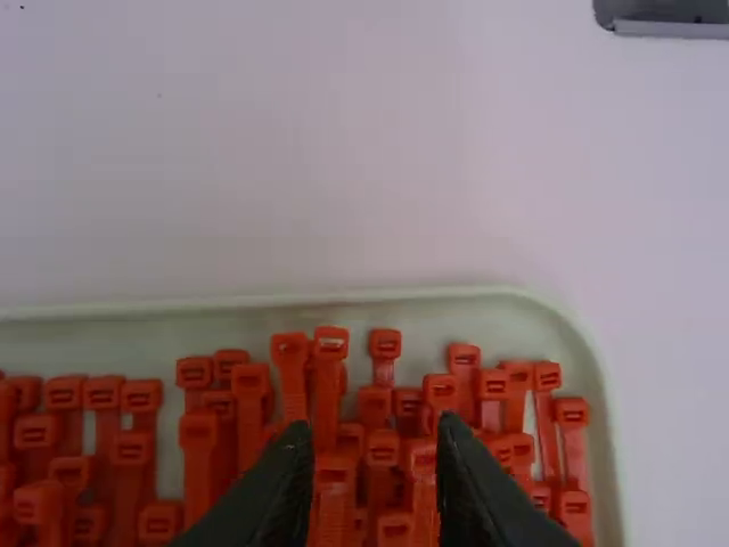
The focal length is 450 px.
The spot at pixel <517, 88> vs the spot at pixel <346, 369>: is the first one farther from the camera? True or false?
Answer: True
Range to the spot at pixel <253, 169>?
Answer: ~0.141 metres
Work out how far the spot at pixel <448, 106> is from the spot at pixel <253, 169>.
Answer: ~0.071 metres
i need the depth for the spot at pixel <448, 106>
Answer: ~0.155 metres
How far off is the spot at pixel <526, 421> from whoever took this picture?
Answer: ~0.137 metres
Can you tell how far the spot at pixel <291, 171> is from the camera?
Answer: ~0.143 metres
